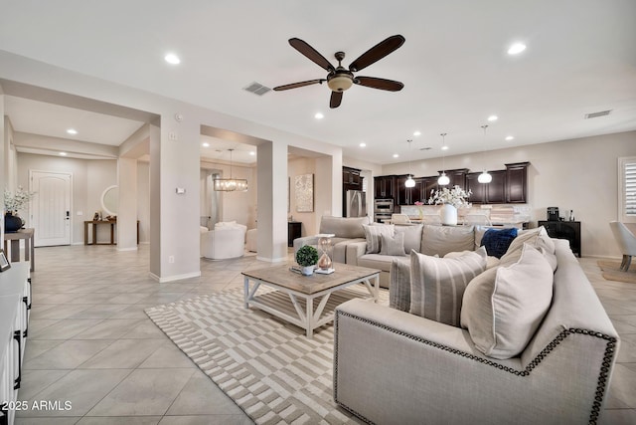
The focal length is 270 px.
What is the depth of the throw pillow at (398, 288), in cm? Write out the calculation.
Opposite edges: (401, 257), (400, 310)
Physical span ≈ 29.5 cm
Span in the image = sqrt((401 - 400)^2 + (310 - 257)^2) = 53 px
Depth = focal length * physical span / span in the image = 270 * 29.5 / 53 = 150.3 cm
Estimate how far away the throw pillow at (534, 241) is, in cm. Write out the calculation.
Opposite edges: (499, 261), (557, 261)
Physical span ≈ 39.9 cm
Span in the image = 557 - 499 = 58 px
Depth = focal length * physical span / span in the image = 270 * 39.9 / 58 = 185.7 cm
